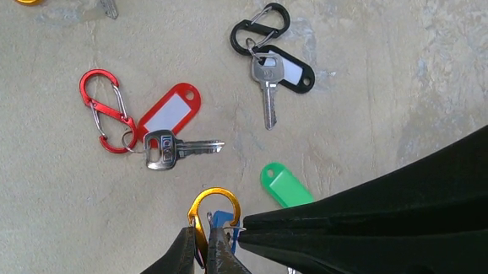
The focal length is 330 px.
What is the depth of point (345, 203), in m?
0.105
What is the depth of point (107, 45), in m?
0.197
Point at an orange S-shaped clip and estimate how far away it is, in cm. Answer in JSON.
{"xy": [194, 221], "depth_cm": 14.7}
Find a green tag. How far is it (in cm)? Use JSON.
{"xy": [279, 180], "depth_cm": 23.1}
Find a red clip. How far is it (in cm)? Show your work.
Position in the image: (96, 107)
Edges: (92, 70), (125, 152)
Size in pixels = √((125 - 92)² + (152 - 70)²) = 88 px
Physical size ≈ 5.1 cm
Distance from the camera = focal length · physical size / size in pixels = 330 · 5.1 / 88 = 19.1 cm
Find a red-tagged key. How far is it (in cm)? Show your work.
Position in the image: (179, 105)
Edges: (154, 131), (196, 88)
Size in pixels = √((196 - 154)² + (131 - 88)²) = 60 px
Physical size ≈ 3.9 cm
Distance from the camera = focal length · physical size / size in pixels = 330 · 3.9 / 60 = 21.4 cm
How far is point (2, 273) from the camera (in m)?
0.176
